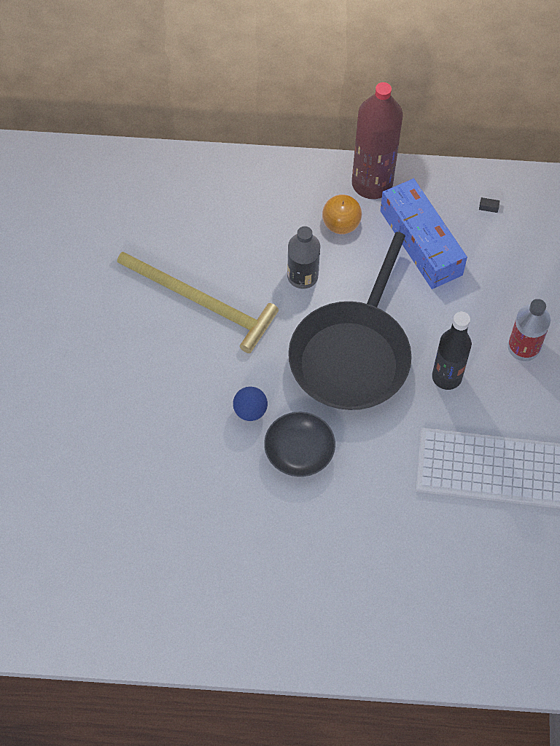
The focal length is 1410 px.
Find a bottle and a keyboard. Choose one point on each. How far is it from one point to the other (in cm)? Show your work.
Bottle: pixel (453, 353), depth: about 262.9 cm
Keyboard: pixel (488, 468), depth: about 266.3 cm
Gap in the image plane: about 22.8 cm
Depth gap = 266.3 - 262.9 = 3.4 cm
Total distance = sqrt(gap in the image plane^2 + depth gap^2) = sqrt(22.8^2 + 3.4^2) = 23.1 cm
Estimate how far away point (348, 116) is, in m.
3.132
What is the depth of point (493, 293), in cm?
285.8
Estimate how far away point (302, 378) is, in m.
2.746
